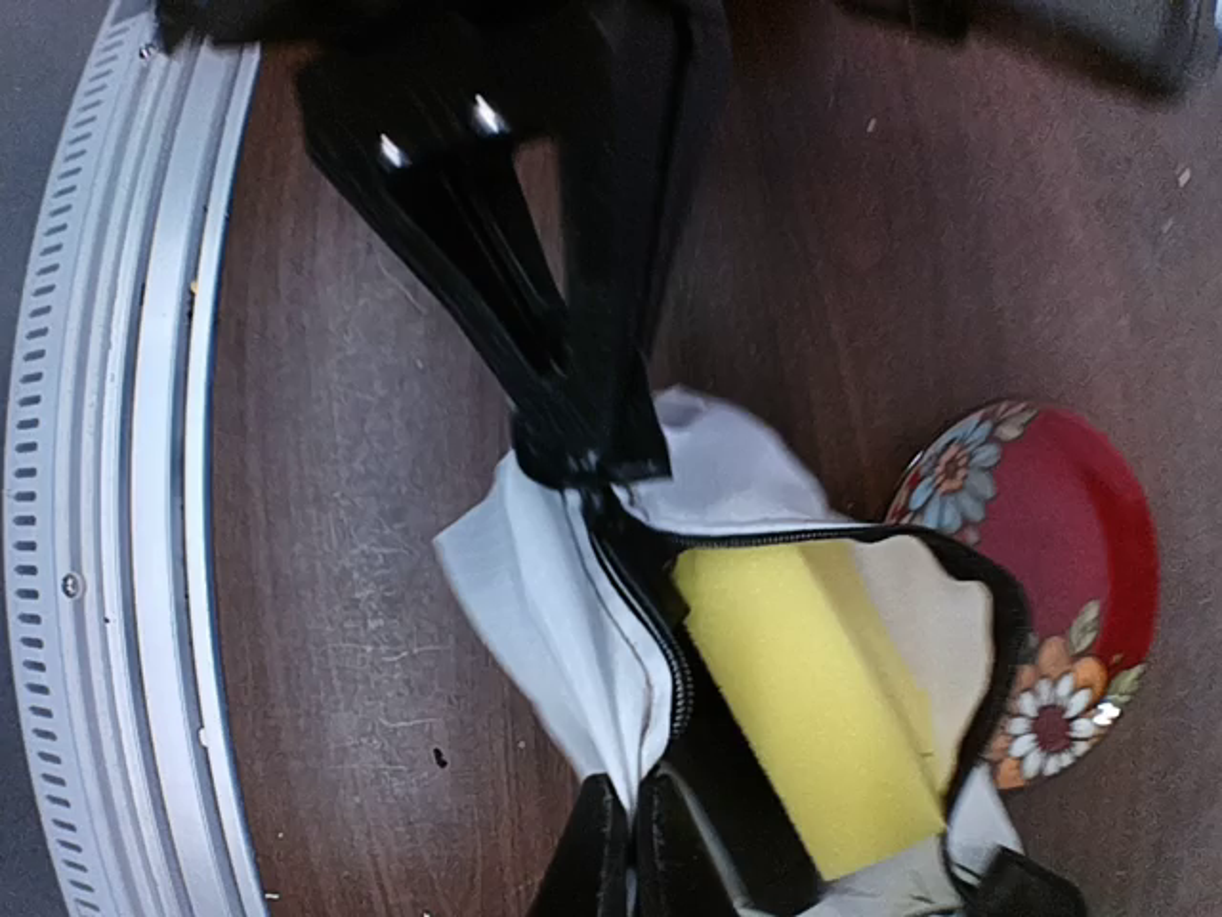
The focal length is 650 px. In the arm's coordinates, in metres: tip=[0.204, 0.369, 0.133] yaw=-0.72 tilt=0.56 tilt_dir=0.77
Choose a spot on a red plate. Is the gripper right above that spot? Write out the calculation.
Red plate: pixel (1020, 482)
Going straight down, the gripper lands at: (611, 665)
Gap right in the picture ≈ 0.161 m
Gap up in the picture ≈ 0.059 m
Picture right, in the arm's axes = (cos(yaw), sin(yaw)) = (cos(-0.72), sin(-0.72)) = (0.752, -0.659)
Picture up, in the arm's axes = (-sin(yaw), cos(yaw)) = (0.659, 0.752)
Move = gap right × picture right + gap up × picture up = 0.161 × (0.752, -0.659) + 0.059 × (0.659, 0.752) = (0.160, -0.062) m
Target = tip + move = (0.204, 0.369) + (0.160, -0.062) = (0.364, 0.307) m
Length of the move = √(0.160² + (-0.062)²) = 0.172 m
Lined up (within 0.02 m)? 0.172 ≥ 0.02, so no
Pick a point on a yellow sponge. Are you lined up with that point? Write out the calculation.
Yellow sponge: pixel (829, 707)
Going straight down, the gripper lands at: (611, 665)
Gap right in the picture ≈ 0.041 m
Gap up in the picture ≈ 0.007 m (measured parallel to the ground, though from here the point appears below the landing spot)
Picture right, in the arm's axes = (cos(yaw), sin(yaw)) = (cos(-0.72), sin(-0.72)) = (0.752, -0.659)
Picture up, in the arm's axes = (-sin(yaw), cos(yaw)) = (0.659, 0.752)
Move = gap right × picture right + gap up × picture up = 0.041 × (0.752, -0.659) + 0.007 × (0.659, 0.752) = (0.035, -0.022) m
Target = tip + move = (0.204, 0.369) + (0.035, -0.022) = (0.239, 0.347) m
Length of the move = √(0.035² + (-0.022)²) = 0.041 m
Lined up (within 0.02 m)? 0.041 ≥ 0.02, so no
